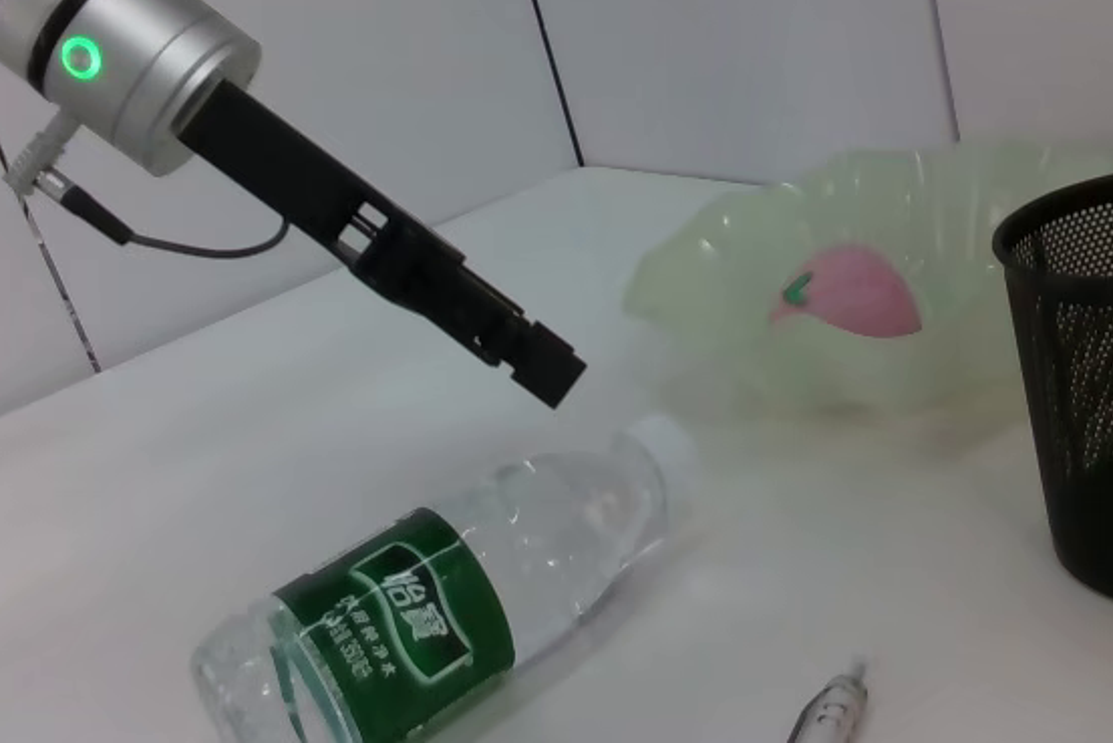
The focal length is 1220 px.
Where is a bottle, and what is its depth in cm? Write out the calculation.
Pixel: (379, 641)
Endpoints: (412, 513), (502, 673)
Span in the image = √((502 - 412)² + (673 - 513)²) = 184 px
Real span ≈ 5.7 cm
Distance = focal length · real span / span in the image = 1220 · 5.7 / 184 = 37.8 cm
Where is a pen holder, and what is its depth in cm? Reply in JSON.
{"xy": [1107, 258], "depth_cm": 38.2}
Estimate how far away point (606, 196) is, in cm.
90.7
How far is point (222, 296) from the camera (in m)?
0.89
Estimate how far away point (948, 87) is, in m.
0.64
